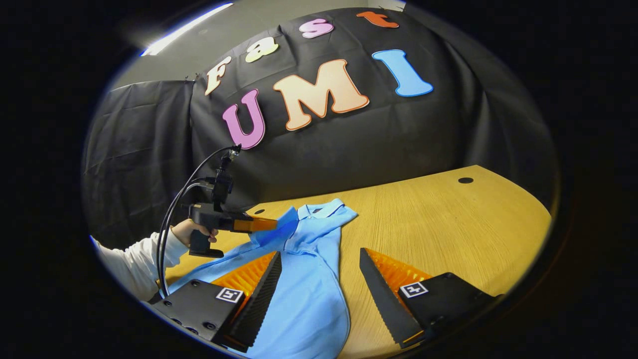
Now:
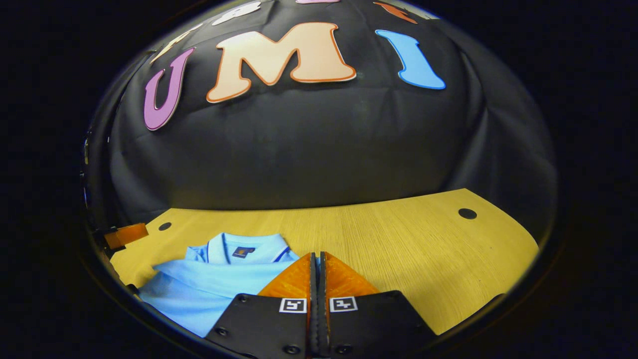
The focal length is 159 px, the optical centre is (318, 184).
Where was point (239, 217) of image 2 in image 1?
[316, 197]
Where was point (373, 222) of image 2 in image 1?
[394, 189]
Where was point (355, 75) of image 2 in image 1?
[368, 101]
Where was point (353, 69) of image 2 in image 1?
[366, 97]
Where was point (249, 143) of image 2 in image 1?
[318, 152]
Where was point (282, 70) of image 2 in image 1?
[326, 106]
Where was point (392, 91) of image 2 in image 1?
[394, 106]
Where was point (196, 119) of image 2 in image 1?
[280, 140]
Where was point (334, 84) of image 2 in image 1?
[358, 109]
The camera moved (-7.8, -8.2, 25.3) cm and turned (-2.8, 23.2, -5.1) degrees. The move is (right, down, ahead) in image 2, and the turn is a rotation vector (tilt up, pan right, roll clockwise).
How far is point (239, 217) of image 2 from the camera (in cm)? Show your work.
Same point in image 1: (316, 197)
Lens distortion: too large to triangulate
Estimated depth ≈ 38.3 cm
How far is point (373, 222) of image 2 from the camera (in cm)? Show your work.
Same point in image 1: (394, 189)
Lens distortion: too large to triangulate
Estimated depth ≈ 31.2 cm
